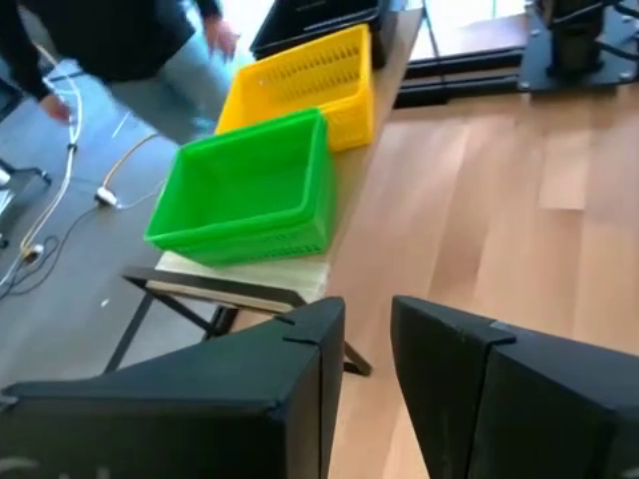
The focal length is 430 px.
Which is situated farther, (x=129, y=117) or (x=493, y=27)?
(x=129, y=117)

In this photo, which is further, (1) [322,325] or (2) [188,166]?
(2) [188,166]

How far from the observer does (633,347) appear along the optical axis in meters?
0.371

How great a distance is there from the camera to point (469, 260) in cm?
48.2

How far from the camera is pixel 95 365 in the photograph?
1594 mm

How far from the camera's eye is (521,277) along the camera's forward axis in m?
0.446

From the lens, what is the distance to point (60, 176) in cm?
241.7

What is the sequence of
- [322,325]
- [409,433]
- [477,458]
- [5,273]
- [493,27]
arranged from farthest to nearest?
[5,273], [493,27], [409,433], [322,325], [477,458]

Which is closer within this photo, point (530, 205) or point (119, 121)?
point (530, 205)

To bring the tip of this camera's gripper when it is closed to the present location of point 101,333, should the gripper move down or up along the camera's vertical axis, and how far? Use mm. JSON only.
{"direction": "down", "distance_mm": 343}

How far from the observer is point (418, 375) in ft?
0.271

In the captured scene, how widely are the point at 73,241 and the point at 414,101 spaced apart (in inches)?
76.94

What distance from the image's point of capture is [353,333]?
0.494m

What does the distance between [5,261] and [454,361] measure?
2.659m

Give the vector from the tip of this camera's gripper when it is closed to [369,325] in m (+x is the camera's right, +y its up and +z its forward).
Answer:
(0.045, -0.078, 0.381)

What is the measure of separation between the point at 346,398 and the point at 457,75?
0.481 meters

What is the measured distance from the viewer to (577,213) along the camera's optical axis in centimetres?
45.7

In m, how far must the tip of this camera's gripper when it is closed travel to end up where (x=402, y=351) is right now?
0.018

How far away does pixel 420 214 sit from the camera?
1.790 feet

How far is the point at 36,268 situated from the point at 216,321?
1.971 m

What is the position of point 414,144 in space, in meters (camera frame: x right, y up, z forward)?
(0.139, 0.138, 0.623)

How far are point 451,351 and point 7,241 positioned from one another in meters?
2.745

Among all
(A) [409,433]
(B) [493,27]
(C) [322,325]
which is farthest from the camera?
(B) [493,27]

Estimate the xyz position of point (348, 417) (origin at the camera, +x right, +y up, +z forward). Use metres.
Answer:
(0.030, -0.184, 0.442)

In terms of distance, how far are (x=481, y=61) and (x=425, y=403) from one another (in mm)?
630

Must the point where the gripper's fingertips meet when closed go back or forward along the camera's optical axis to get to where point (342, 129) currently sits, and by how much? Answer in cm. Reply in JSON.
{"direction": "forward", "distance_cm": 28.9}

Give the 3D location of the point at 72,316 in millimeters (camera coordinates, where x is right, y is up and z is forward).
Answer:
(-1020, -317, 1790)
